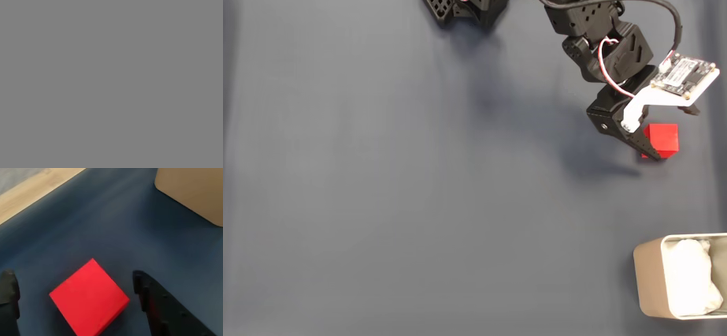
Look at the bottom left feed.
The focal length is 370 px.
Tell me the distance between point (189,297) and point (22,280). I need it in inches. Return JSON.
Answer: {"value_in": 3.8}
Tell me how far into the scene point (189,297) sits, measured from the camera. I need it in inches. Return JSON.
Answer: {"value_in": 7.7}
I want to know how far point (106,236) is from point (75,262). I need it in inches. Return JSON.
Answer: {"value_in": 1.1}
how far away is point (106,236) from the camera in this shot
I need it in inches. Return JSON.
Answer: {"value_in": 9.1}
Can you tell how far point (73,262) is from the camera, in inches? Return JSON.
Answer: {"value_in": 8.5}
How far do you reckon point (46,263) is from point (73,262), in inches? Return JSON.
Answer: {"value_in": 0.7}
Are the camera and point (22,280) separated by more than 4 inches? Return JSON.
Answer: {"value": true}
